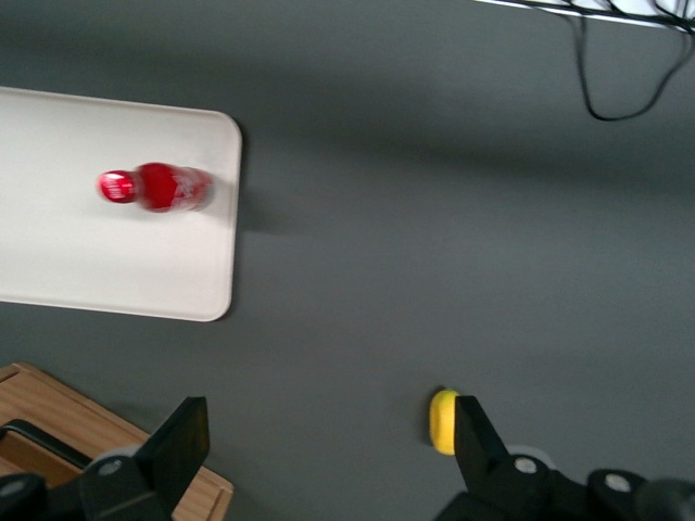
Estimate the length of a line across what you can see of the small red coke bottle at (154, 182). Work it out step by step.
Real size ≈ 4.6 cm
Endpoints: (154, 163), (154, 211)
Size in pixels = 211 − 163 = 48 px
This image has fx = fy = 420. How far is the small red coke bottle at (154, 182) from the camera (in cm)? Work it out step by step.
Distance from the camera = focal length × real size / size in pixels = 420 × 4.6 / 48 = 40.2 cm
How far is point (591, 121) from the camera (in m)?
0.531
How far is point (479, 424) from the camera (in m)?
0.115
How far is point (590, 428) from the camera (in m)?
0.592
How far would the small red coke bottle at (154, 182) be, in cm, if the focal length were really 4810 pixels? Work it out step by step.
Distance from the camera = focal length × real size / size in pixels = 4810 × 4.6 / 48 = 461.0 cm
